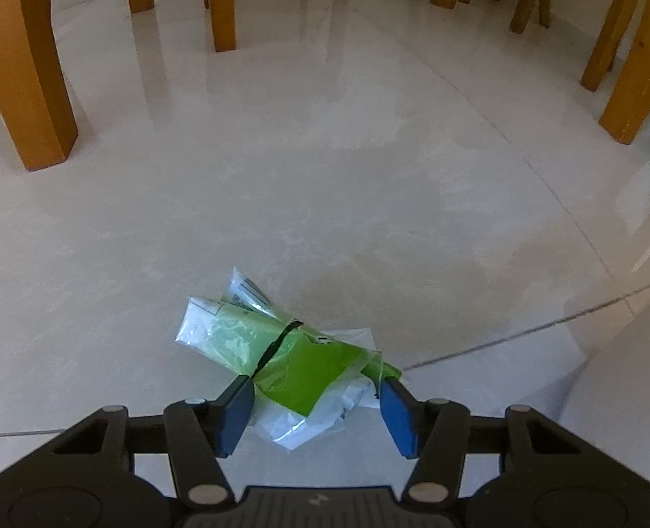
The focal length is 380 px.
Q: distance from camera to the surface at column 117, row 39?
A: Roughly 52.4 cm from the viewpoint.
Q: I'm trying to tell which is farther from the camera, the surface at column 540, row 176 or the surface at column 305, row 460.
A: It would be the surface at column 540, row 176.
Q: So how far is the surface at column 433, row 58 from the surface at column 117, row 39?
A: Around 56.4 cm.
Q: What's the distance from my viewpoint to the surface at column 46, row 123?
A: Around 25.7 cm.
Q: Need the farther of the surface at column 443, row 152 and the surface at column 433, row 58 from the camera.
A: The more distant is the surface at column 433, row 58.
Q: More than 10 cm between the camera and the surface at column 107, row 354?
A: yes
